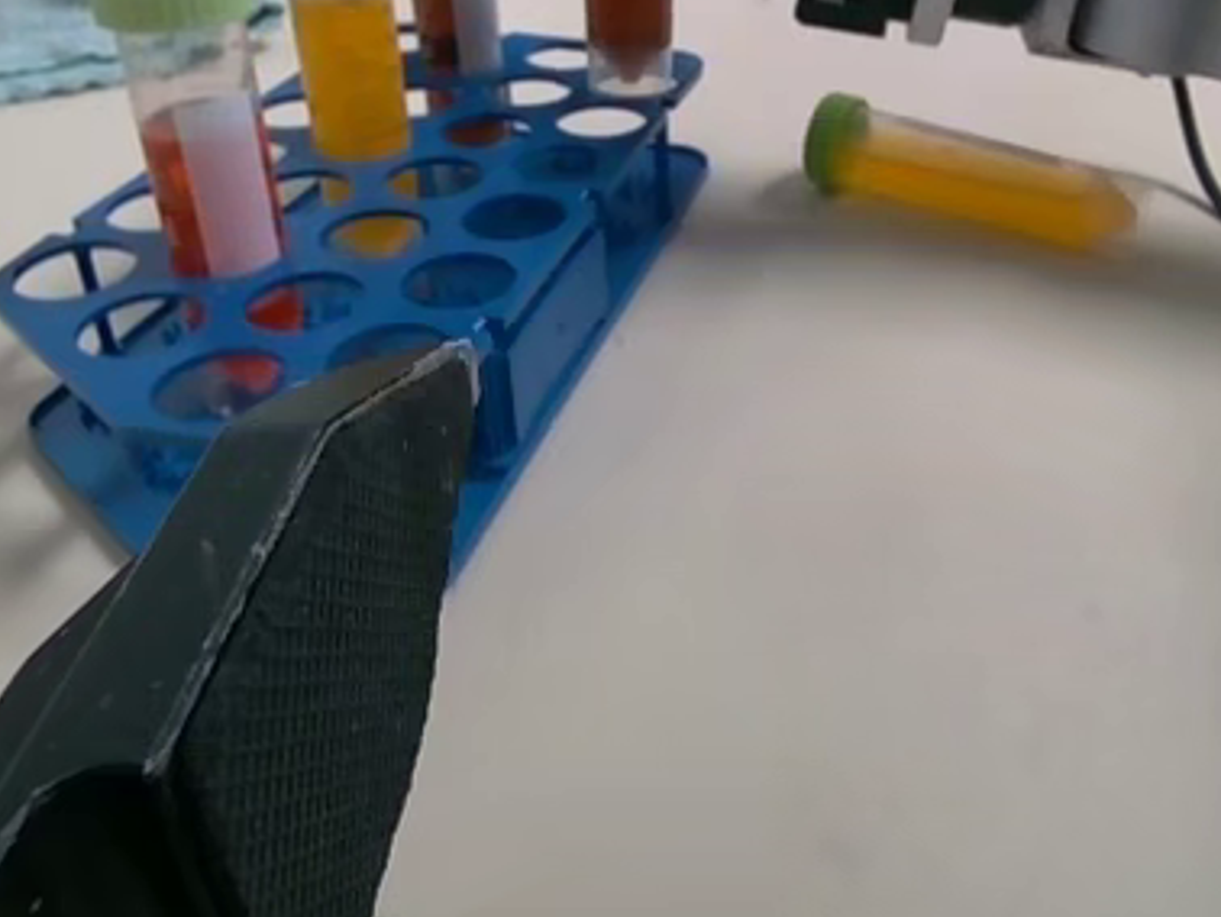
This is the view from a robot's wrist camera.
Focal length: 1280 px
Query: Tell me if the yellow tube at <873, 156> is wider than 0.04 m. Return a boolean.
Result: False
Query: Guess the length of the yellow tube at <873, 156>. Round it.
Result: Maybe 0.11 m.
